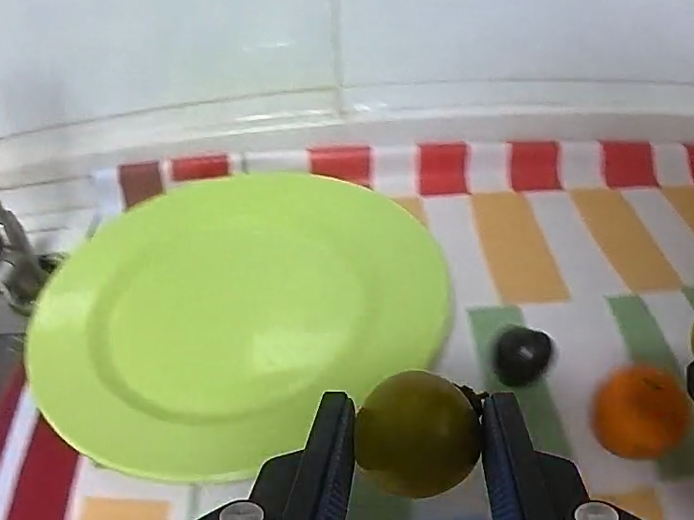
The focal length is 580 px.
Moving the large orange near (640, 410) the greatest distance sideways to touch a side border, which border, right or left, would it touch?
left

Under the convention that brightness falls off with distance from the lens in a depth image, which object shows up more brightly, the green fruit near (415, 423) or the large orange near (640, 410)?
the green fruit

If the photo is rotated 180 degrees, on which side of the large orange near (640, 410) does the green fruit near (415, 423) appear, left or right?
right

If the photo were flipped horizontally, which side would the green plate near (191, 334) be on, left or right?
right

